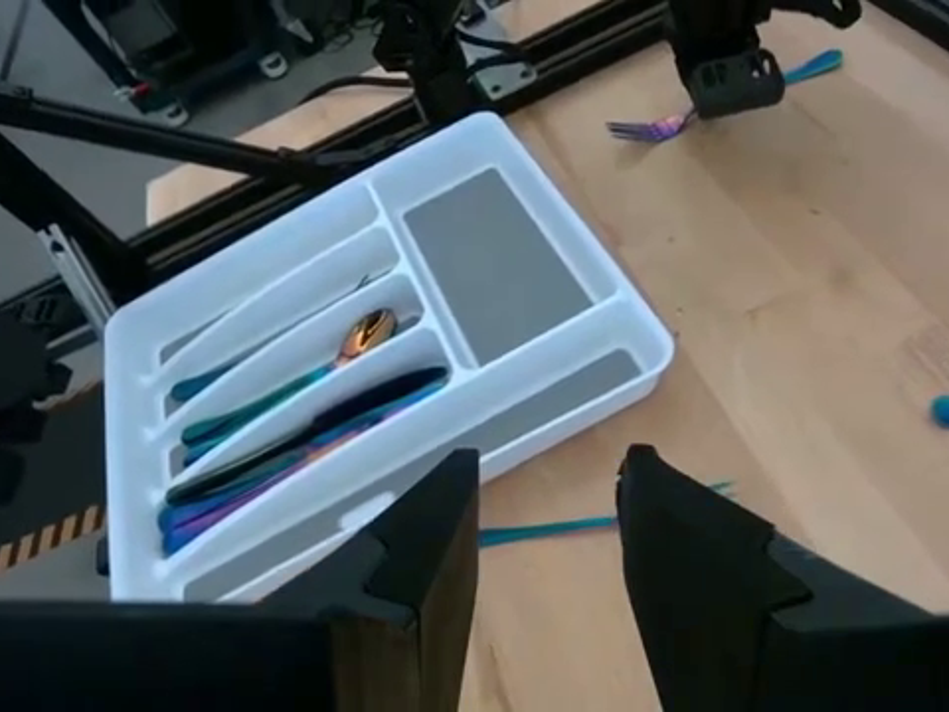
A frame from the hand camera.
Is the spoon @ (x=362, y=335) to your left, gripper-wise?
Yes
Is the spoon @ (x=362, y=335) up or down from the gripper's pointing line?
Down.
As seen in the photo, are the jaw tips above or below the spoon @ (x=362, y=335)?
Below.
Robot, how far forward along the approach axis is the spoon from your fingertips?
359 mm forward.
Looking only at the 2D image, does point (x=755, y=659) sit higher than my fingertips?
No.
